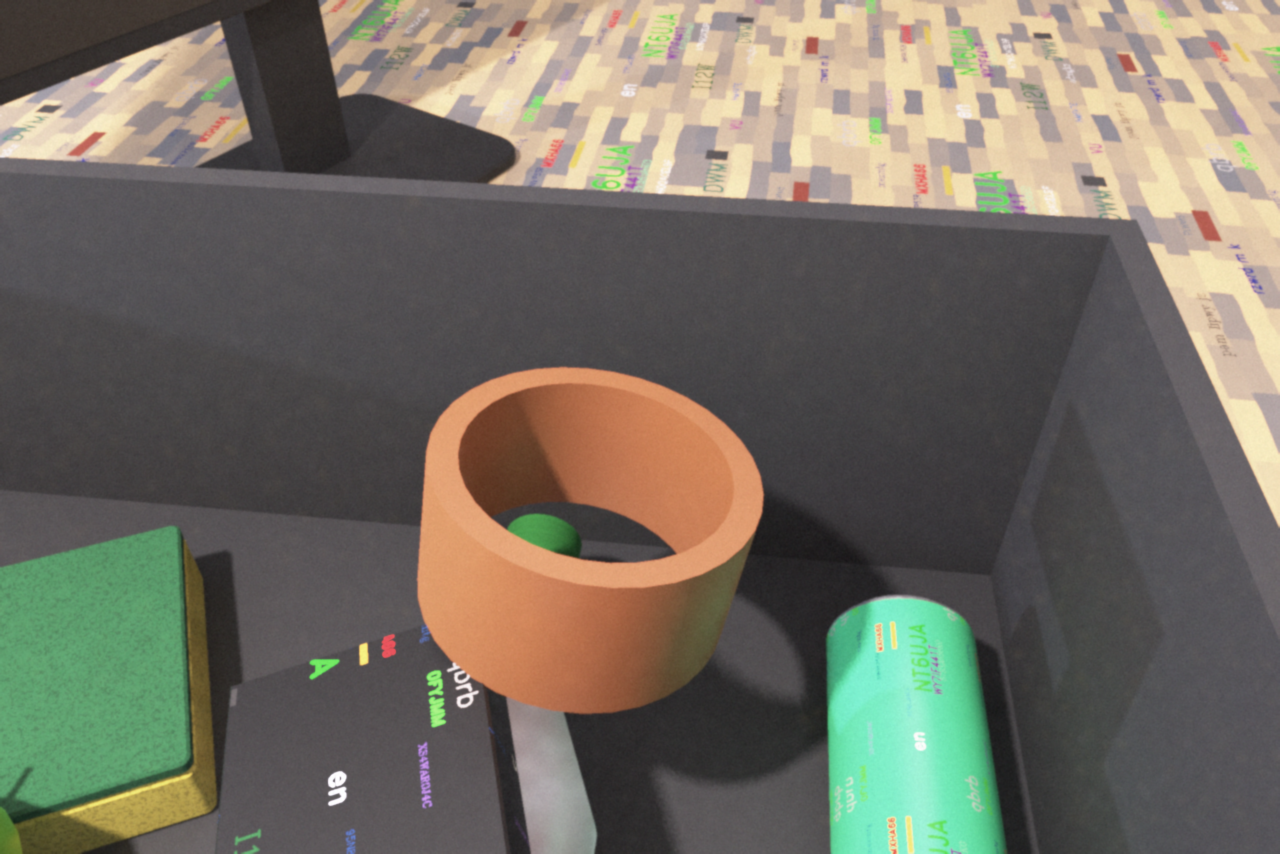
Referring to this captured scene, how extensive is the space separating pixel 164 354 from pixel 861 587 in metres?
0.299

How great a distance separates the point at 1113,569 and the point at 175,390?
1.161 feet

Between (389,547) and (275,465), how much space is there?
60 mm

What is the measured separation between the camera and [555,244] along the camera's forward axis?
35.0 cm

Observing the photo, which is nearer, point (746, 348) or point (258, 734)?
point (258, 734)

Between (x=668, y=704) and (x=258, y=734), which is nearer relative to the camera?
(x=258, y=734)

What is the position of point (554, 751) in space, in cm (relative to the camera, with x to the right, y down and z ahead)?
(-2.6, 9.8, 30.9)

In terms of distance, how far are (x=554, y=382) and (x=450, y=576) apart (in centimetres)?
7.2

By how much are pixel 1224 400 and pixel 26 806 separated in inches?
21.61

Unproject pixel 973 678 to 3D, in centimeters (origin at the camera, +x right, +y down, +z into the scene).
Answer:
(11.3, 8.5, 34.6)

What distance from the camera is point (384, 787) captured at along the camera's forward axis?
255mm

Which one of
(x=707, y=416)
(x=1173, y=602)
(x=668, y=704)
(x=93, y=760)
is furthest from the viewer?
(x=668, y=704)

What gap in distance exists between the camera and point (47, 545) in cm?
45.0

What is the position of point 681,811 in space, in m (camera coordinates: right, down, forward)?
(0.014, 0.134, 0.358)

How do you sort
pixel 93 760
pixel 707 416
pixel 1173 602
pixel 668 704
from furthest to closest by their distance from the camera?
pixel 668 704 > pixel 93 760 > pixel 707 416 > pixel 1173 602

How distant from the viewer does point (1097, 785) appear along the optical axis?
0.299 metres

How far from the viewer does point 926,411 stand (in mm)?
380

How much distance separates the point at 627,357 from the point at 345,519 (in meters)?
0.166

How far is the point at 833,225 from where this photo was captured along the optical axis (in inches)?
13.09

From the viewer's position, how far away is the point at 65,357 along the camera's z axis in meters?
0.413

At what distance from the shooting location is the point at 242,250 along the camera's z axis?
0.367 metres

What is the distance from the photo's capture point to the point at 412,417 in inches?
16.25
